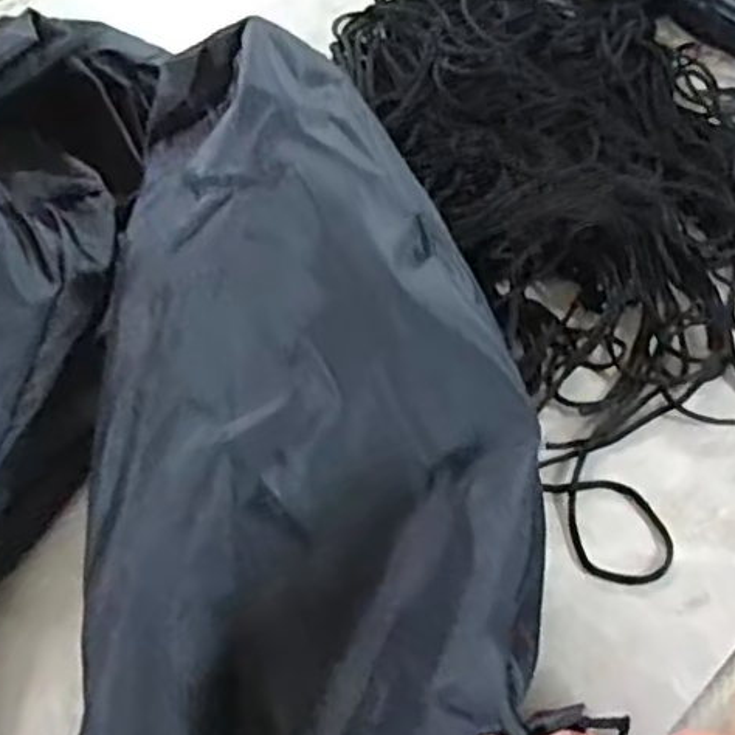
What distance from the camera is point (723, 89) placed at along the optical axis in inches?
22.18

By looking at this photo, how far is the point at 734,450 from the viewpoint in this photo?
0.445 metres

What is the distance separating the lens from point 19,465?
0.486m

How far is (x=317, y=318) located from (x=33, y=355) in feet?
0.597

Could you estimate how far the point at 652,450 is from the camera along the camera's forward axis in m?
0.453

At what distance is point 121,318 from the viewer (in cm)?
47.0

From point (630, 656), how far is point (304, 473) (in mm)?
175

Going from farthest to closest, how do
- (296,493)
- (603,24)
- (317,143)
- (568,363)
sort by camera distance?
(603,24), (568,363), (317,143), (296,493)

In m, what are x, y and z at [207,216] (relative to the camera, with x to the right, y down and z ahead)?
(-0.080, -0.077, 0.451)

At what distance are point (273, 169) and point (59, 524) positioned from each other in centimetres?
22.3

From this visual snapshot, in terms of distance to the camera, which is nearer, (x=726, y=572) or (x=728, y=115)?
(x=726, y=572)

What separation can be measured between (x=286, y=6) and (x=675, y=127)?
0.355 meters

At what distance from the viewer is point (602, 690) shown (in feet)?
1.316

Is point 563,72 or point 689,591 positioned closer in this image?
point 689,591

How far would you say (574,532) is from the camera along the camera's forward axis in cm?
44.3

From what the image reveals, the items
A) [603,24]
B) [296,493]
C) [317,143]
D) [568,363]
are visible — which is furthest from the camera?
[603,24]

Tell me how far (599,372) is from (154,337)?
9.41 inches

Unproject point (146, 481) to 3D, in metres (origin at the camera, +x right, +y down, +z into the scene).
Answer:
(-0.095, 0.049, 0.405)

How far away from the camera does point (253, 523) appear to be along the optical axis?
39.4cm

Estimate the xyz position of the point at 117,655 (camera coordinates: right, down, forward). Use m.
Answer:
(-0.102, 0.119, 0.389)

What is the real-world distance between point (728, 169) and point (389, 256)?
9.84 inches

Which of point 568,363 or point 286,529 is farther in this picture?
point 568,363

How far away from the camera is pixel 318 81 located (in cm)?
46.8
